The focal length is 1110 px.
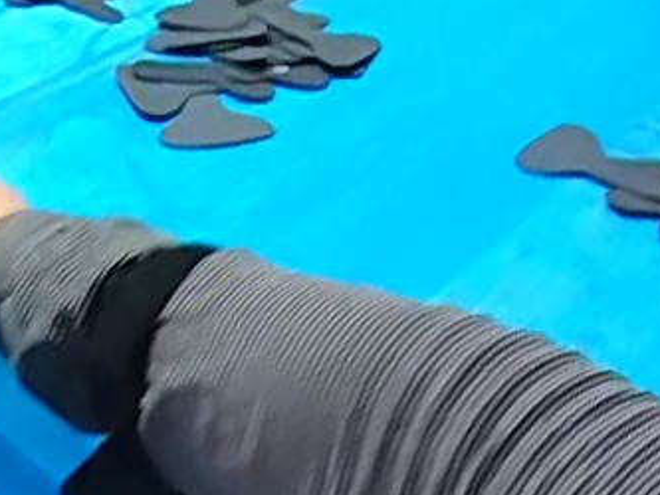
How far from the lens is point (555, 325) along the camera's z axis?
2.037 ft

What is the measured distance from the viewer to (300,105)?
0.796 metres

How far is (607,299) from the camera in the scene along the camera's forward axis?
2.046 ft

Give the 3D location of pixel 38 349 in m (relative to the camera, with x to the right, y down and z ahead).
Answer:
(-0.101, 0.035, 0.380)

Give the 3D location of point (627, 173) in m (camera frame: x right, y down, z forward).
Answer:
(0.198, -0.050, 0.753)

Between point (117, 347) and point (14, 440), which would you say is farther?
point (14, 440)

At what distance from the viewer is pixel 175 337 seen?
1.145ft

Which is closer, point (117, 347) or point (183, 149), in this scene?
point (117, 347)

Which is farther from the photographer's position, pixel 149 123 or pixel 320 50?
pixel 320 50

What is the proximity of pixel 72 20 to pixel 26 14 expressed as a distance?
0.037m

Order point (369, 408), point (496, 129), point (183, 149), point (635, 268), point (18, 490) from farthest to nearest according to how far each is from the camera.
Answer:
1. point (496, 129)
2. point (183, 149)
3. point (635, 268)
4. point (18, 490)
5. point (369, 408)

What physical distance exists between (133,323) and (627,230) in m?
0.406

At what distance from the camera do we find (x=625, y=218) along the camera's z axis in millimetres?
699

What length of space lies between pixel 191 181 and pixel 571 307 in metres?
0.246

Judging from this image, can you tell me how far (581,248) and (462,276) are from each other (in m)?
0.073

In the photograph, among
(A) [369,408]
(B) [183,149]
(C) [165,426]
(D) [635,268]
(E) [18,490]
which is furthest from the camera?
(B) [183,149]

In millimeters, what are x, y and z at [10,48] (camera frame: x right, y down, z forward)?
(-240, -150, 826)

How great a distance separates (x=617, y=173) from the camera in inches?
29.45

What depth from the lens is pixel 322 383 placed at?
1.049 feet

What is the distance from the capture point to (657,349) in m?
0.601

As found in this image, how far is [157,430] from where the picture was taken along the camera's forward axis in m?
0.357

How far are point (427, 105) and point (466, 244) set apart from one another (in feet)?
0.578

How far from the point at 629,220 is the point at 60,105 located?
14.99 inches
